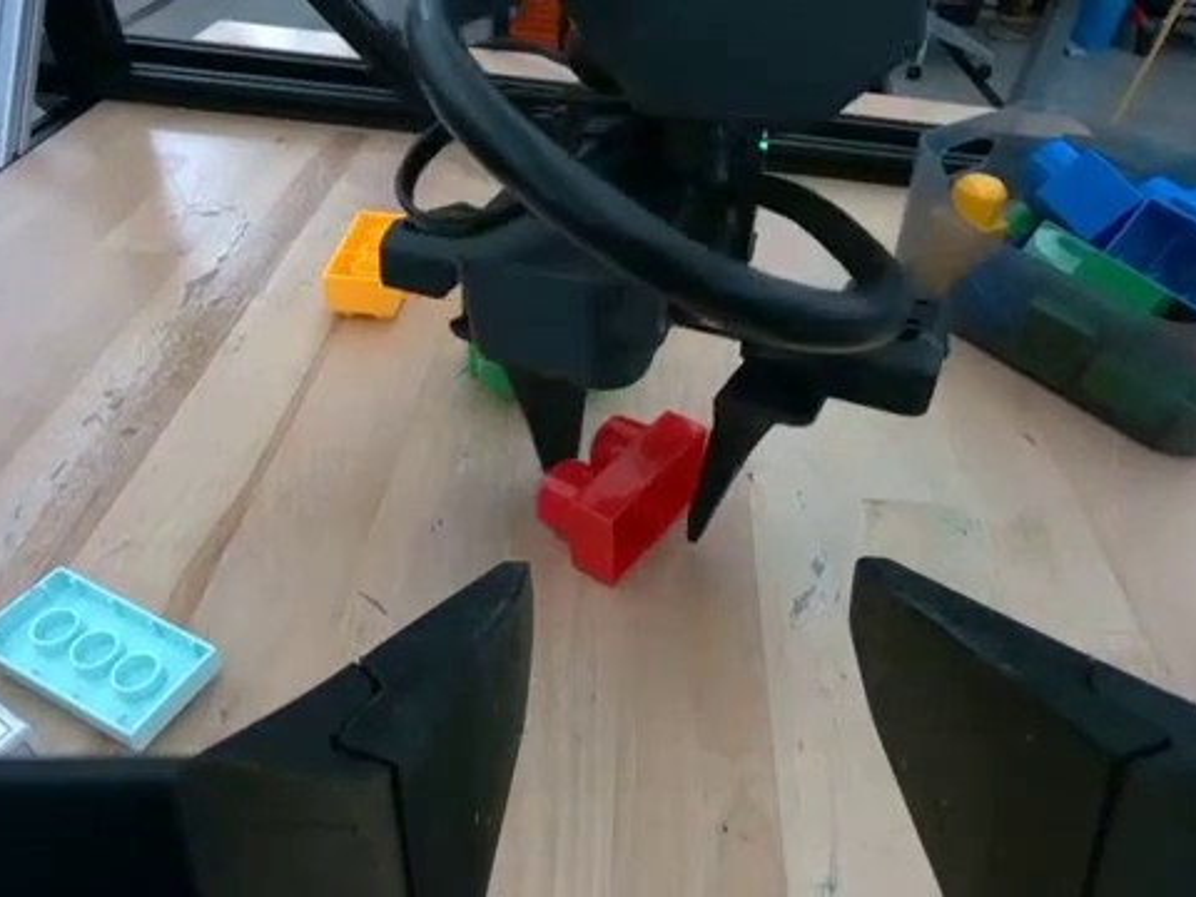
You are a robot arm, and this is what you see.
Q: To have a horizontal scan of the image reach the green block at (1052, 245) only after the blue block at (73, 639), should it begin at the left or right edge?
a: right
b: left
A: b
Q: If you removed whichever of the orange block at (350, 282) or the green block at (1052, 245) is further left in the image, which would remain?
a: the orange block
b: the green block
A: b
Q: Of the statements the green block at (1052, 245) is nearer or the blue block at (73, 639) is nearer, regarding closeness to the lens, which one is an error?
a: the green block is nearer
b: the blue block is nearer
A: a
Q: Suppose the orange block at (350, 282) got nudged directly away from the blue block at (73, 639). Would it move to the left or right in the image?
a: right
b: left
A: a
